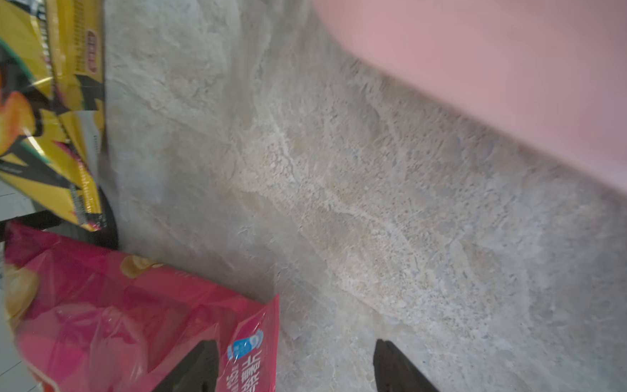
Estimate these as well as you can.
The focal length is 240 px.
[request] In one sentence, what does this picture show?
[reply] A view down onto a grey, stone-patterned surface with shiny yellow and magenta packages on the left, a smooth pink object at the upper right, and two dark gripper tips at the bottom edge.
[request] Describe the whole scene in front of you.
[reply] You are looking down at a mottled grey surface that is mostly bare in the middle. A glossy magenta package lies at the lower left with a yellow and black one above it, while a plain pink object fills the upper right corner. The dark tips of your gripper show at the bottom, with nothing held between them.
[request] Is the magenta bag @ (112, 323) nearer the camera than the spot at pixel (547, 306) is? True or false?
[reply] False
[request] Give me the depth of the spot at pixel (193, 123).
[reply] Approximately 149 millimeters
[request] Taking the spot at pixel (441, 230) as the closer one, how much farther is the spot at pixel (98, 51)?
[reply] Approximately 30 millimeters
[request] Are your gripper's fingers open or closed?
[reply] Open
